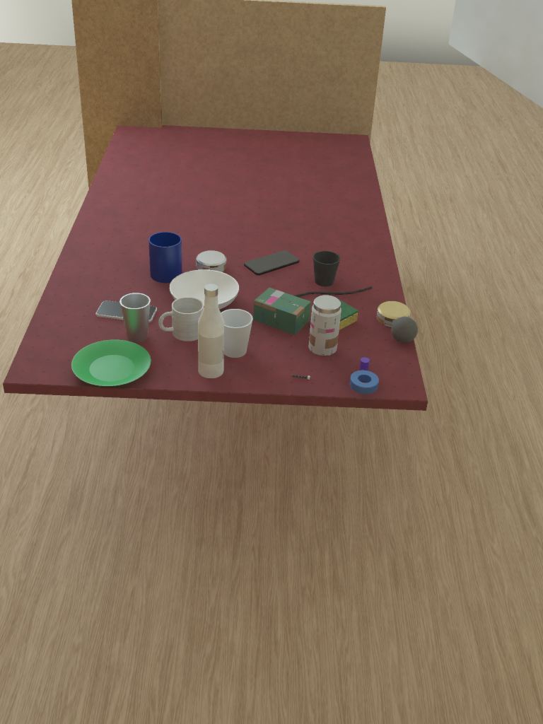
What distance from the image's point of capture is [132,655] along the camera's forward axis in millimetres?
2038

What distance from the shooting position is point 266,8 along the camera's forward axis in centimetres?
298.2

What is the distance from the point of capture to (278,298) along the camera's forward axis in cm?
213.9

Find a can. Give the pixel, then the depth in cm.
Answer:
[391,312], 215.4 cm

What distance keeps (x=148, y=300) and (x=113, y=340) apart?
0.423 ft

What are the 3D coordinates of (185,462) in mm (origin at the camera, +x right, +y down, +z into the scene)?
(-268, 314, 2594)

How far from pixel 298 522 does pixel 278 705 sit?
1.903ft

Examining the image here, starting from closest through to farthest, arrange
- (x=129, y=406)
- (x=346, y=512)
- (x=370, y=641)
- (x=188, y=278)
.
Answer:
(x=370, y=641) → (x=188, y=278) → (x=346, y=512) → (x=129, y=406)

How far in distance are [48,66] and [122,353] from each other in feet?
14.19

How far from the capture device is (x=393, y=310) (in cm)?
216.3

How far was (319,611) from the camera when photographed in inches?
85.26

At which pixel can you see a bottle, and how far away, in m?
[211, 336], 1.882 m

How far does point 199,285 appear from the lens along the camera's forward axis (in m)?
2.26

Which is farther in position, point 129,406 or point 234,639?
point 129,406

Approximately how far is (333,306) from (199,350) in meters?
0.33

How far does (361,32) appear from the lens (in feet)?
9.93

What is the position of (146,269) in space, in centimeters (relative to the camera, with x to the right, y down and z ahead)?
(-35.4, -26.2, 234.6)

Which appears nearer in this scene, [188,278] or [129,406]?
[188,278]

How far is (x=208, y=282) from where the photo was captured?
226.7cm
